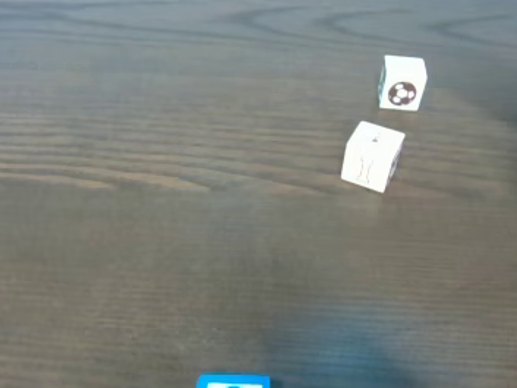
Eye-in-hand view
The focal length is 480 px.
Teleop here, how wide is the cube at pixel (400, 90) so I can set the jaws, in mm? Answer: Around 34 mm
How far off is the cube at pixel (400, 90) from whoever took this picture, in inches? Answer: Around 14.2 in
